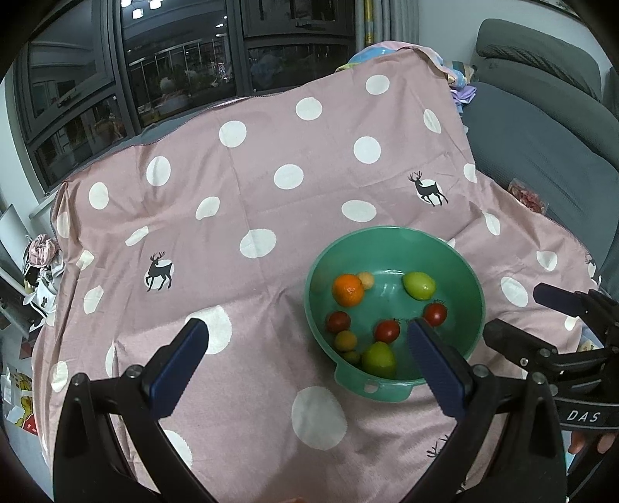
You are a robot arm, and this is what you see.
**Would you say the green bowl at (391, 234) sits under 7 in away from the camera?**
no

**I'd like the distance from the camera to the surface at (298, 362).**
9.5 in

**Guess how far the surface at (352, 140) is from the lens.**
20.8 in

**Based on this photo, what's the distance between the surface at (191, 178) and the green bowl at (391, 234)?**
18.1 in

